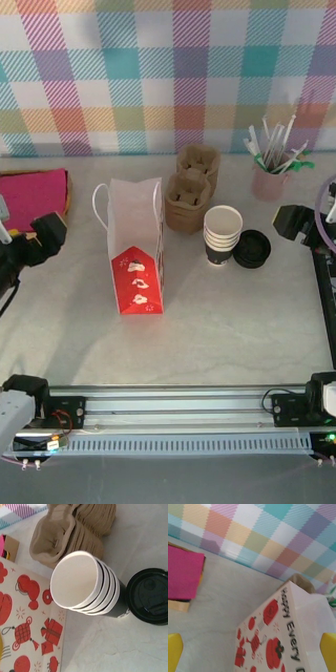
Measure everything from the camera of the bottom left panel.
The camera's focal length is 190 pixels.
Q: How far apart are the jaw tips and the lids @ 156,596? Measure in metres.
A: 0.260m.
